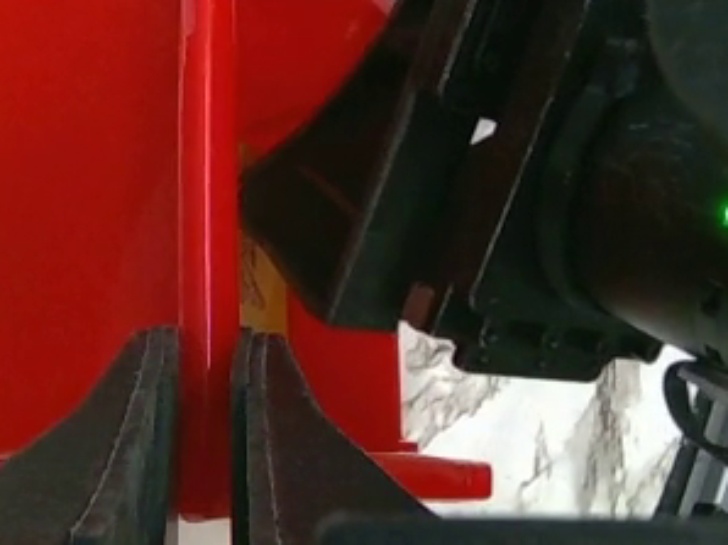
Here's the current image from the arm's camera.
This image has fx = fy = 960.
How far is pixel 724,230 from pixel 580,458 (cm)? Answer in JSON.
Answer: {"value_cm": 23.3}
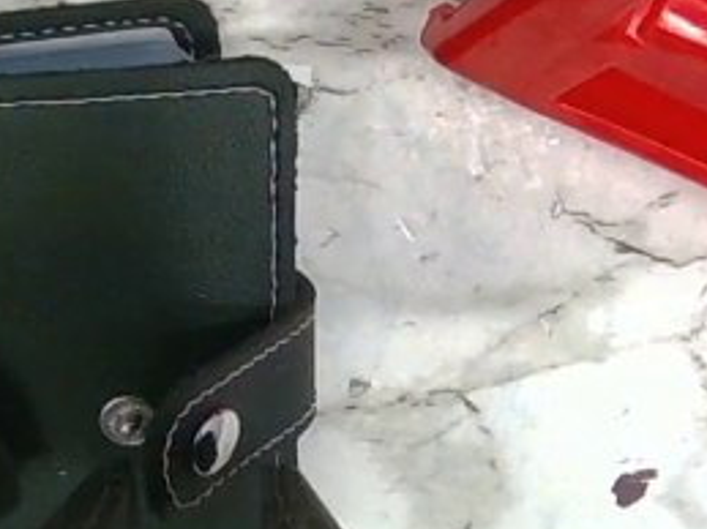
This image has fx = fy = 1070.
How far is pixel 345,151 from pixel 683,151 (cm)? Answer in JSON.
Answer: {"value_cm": 5.2}
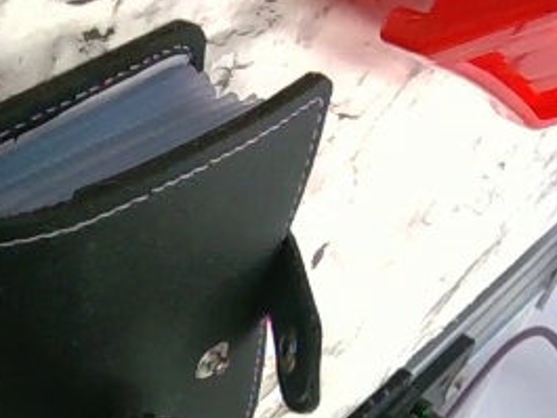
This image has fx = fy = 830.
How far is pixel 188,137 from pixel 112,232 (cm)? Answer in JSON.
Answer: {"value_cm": 2.2}
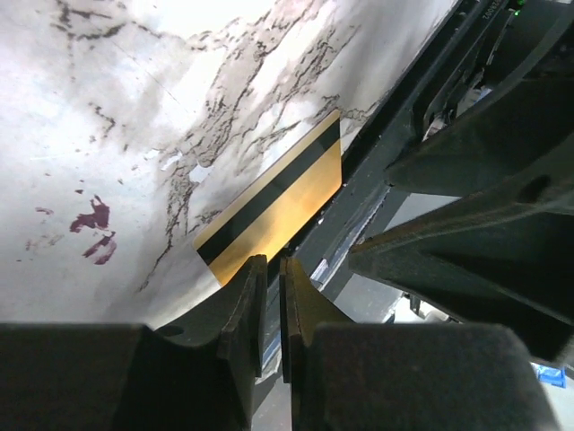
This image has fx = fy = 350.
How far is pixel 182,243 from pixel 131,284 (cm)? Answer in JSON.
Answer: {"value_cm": 2.1}
